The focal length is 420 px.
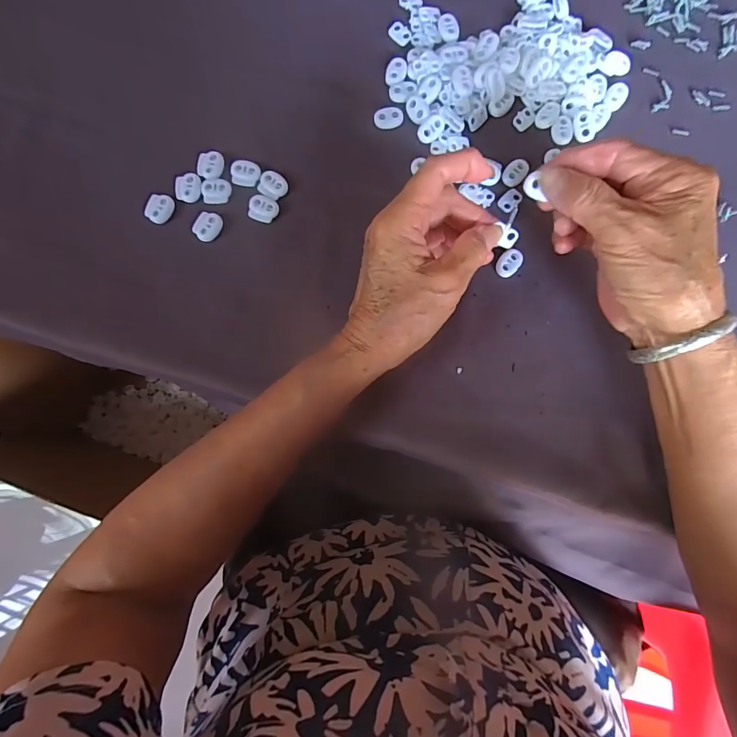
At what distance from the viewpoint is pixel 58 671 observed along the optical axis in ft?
0.620

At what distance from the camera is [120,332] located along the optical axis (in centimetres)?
33.0

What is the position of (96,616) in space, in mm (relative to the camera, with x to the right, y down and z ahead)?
(-147, 134, 225)

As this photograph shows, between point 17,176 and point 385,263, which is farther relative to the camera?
point 17,176

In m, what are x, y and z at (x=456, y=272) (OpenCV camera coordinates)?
(0.050, -0.054, 0.236)

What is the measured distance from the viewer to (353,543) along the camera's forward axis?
0.332 meters

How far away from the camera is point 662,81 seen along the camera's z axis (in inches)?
12.86

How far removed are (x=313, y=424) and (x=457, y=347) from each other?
0.120 metres

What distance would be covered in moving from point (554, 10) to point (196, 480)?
438mm

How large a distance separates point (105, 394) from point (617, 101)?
0.925 meters

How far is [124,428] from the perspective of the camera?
82.9 centimetres

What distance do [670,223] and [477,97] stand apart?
18.4cm

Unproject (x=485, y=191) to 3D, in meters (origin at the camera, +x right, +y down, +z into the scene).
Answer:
(0.088, -0.134, 0.313)

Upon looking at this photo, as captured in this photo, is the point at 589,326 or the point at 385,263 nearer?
the point at 385,263

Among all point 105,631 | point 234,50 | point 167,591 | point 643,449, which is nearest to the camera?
point 105,631

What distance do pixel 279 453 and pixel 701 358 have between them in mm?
244

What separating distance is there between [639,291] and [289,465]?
224 millimetres

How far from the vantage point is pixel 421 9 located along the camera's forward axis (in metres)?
0.336

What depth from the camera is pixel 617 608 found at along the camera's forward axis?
13.89 inches

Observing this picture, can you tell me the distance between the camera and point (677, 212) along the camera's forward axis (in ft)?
0.706

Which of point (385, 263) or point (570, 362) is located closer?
point (385, 263)

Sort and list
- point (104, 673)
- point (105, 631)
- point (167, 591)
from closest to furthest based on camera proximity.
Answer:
point (104, 673), point (105, 631), point (167, 591)

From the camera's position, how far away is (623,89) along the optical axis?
32.1 cm
